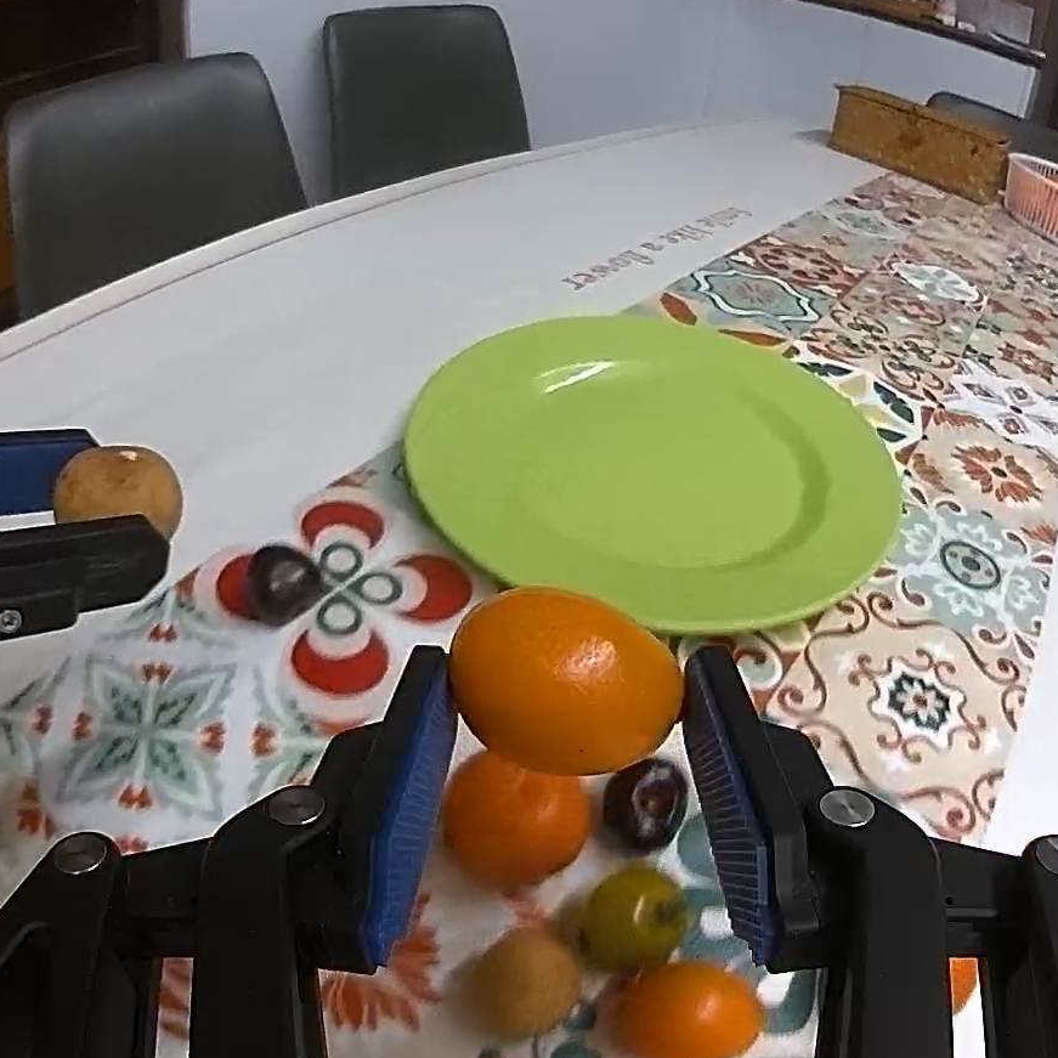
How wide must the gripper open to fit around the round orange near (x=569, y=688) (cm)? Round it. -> 4cm
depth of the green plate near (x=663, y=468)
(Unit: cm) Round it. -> 33cm
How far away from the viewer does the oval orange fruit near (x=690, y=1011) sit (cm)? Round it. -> 14cm
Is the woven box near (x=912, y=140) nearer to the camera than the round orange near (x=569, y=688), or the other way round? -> The round orange
